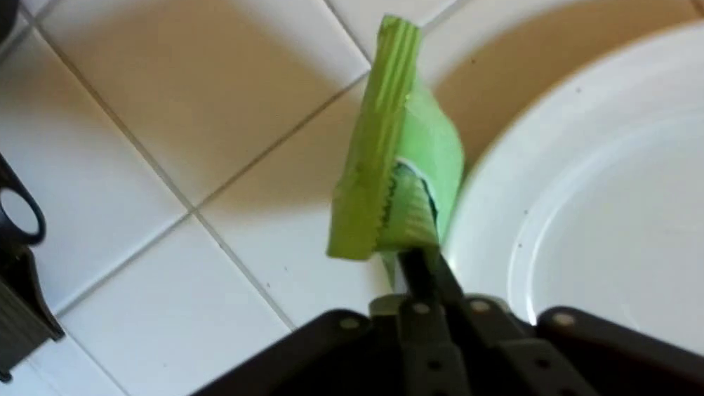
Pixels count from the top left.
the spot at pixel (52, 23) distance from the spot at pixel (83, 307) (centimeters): 15
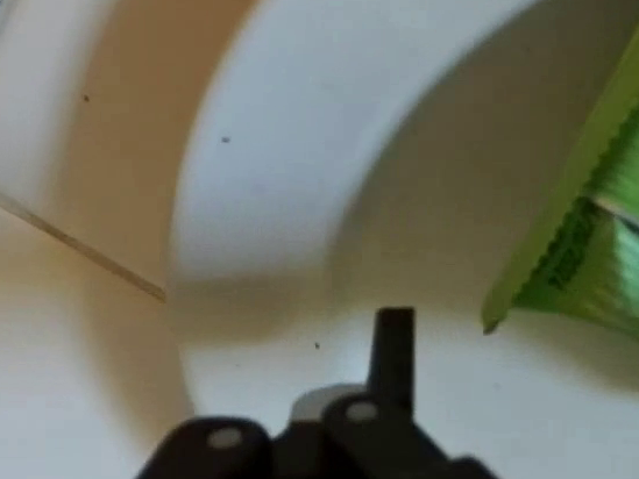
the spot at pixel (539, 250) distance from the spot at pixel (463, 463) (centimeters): 7
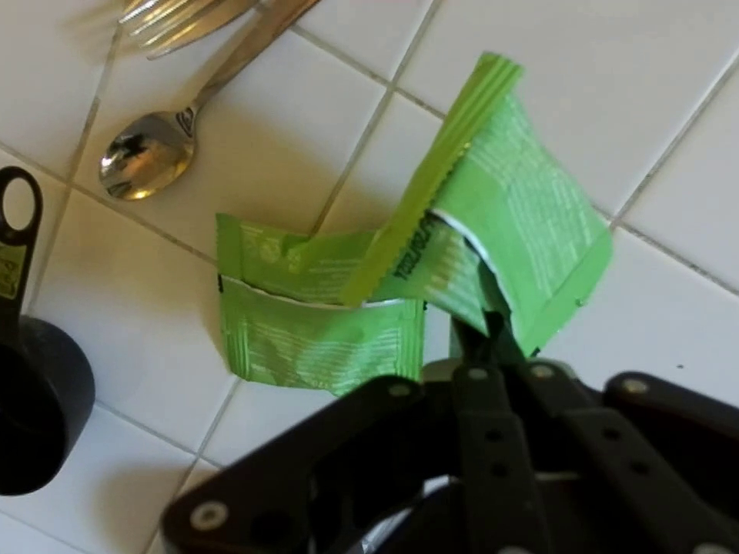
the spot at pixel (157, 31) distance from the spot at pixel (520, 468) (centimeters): 23
